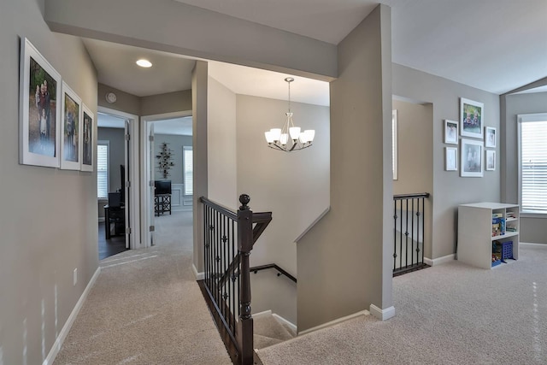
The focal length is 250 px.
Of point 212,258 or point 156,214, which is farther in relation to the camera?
point 156,214

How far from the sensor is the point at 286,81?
3668mm

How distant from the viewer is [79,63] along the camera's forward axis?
2.25 m

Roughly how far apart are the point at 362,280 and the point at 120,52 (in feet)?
10.5

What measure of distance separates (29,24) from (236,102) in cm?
299

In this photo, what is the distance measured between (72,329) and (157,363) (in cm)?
87

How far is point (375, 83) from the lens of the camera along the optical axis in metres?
2.02

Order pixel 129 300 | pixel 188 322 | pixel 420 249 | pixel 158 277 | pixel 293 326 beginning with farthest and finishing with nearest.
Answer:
pixel 293 326
pixel 420 249
pixel 158 277
pixel 129 300
pixel 188 322

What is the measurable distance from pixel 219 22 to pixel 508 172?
15.4 ft

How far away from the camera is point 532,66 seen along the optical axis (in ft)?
10.5

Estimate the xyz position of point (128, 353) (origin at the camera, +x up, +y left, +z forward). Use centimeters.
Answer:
(-112, 95, 165)

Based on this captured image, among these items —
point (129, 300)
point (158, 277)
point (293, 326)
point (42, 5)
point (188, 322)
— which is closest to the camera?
point (42, 5)

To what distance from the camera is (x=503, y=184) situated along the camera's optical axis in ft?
12.9

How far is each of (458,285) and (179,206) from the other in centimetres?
791

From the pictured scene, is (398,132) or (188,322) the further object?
(398,132)

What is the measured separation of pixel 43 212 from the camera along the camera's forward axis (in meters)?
1.53

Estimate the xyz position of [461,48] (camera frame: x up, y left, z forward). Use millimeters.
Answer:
(1450, -2036, 2717)

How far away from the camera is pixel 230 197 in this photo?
12.6 ft

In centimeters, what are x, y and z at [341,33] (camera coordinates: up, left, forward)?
(136, -62, 231)

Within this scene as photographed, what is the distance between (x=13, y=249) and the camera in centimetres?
121

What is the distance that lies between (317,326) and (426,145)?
261 cm

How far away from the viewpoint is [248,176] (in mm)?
4254

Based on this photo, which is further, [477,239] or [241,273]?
[477,239]
